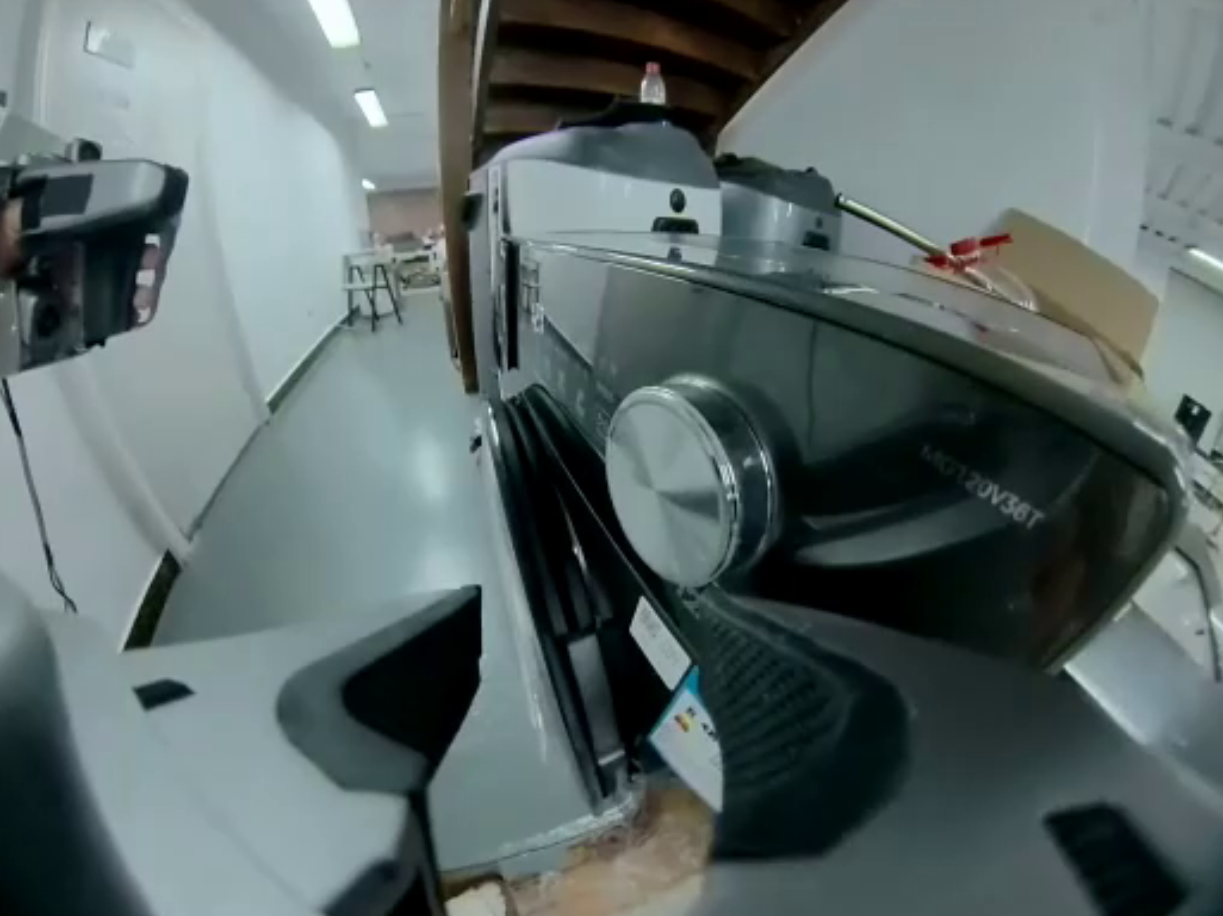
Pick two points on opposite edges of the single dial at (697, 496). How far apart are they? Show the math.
Physical size ≈ 5.5 cm
Opposite edges: (663, 384), (722, 575)
Size in pixels = √((722 - 663)² + (575 - 384)²) = 200 px
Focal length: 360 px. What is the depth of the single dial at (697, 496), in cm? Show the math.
Distance = focal length · physical size / size in pixels = 360 · 5.5 / 200 = 9.9 cm
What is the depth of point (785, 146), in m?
1.273
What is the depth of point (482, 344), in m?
1.117
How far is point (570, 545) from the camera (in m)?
0.245
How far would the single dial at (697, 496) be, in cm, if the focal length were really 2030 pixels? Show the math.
Distance = focal length · physical size / size in pixels = 2030 · 5.5 / 200 = 55.8 cm
